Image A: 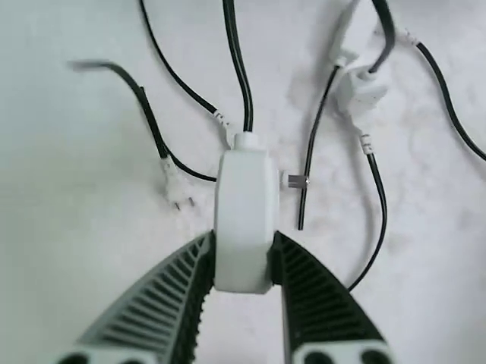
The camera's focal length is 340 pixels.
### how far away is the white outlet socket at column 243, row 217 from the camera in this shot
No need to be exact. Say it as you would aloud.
twelve centimetres

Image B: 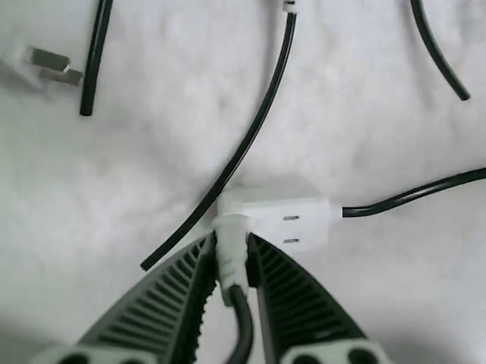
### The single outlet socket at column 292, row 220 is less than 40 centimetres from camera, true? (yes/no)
yes

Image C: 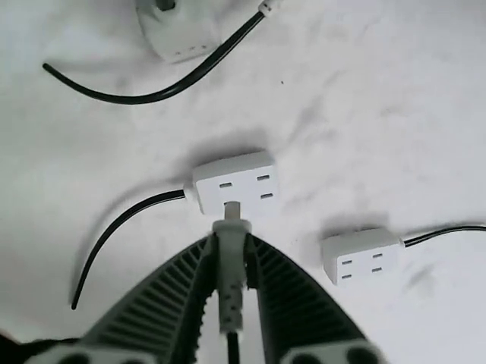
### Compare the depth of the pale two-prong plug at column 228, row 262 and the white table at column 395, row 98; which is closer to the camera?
the pale two-prong plug

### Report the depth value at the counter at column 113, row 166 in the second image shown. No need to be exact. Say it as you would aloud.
sixteen centimetres

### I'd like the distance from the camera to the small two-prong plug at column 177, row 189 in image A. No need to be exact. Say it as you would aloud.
twenty-eight centimetres

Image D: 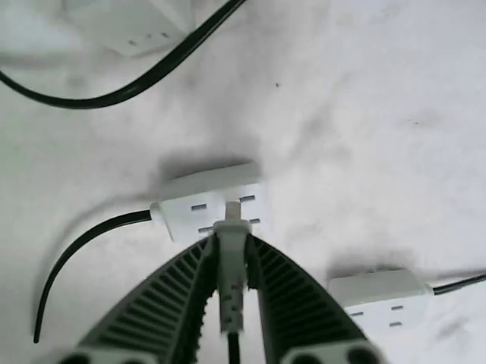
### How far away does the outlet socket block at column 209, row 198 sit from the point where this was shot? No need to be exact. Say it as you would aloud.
sixteen centimetres

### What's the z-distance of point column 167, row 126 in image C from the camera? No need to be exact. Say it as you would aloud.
twenty centimetres

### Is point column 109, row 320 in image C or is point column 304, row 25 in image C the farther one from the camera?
point column 304, row 25 in image C

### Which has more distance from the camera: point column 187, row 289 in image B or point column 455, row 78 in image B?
point column 455, row 78 in image B

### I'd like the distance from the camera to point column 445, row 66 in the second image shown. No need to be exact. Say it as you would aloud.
fifteen centimetres

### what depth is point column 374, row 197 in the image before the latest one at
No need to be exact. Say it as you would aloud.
twenty-three centimetres

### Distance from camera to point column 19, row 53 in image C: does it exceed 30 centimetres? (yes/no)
no

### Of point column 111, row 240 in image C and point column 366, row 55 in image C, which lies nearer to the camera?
point column 366, row 55 in image C

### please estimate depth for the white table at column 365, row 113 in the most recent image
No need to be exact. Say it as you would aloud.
fifteen centimetres

